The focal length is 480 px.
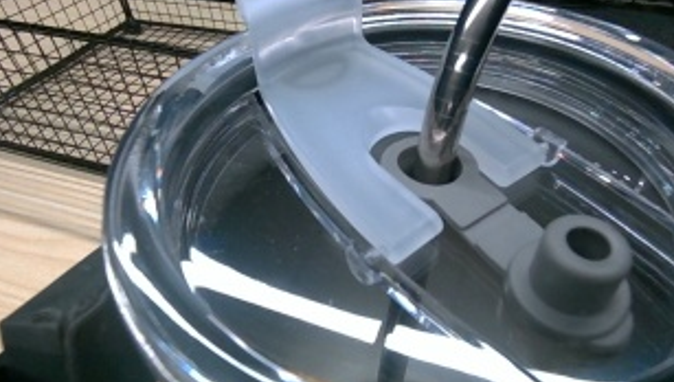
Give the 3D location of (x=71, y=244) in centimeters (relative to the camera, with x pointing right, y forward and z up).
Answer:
(-15.1, 28.4, -3.1)

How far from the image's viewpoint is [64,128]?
36.7 centimetres

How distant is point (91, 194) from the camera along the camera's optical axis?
1.036ft

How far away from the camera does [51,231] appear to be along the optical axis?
29.3 centimetres

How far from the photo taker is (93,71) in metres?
0.442

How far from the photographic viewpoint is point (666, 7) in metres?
1.885

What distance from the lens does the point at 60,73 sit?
0.439 meters

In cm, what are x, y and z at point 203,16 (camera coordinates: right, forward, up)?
(-13.9, 51.6, 18.3)

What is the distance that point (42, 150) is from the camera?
34.2 centimetres

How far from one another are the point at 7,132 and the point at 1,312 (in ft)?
0.559

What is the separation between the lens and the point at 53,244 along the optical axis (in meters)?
0.285

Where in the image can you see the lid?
[481, 266]
